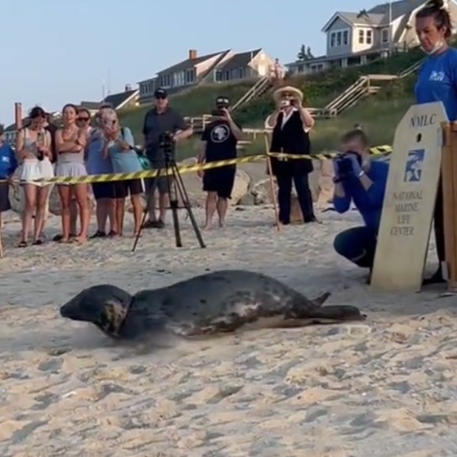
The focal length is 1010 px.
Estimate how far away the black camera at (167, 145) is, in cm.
1155.1
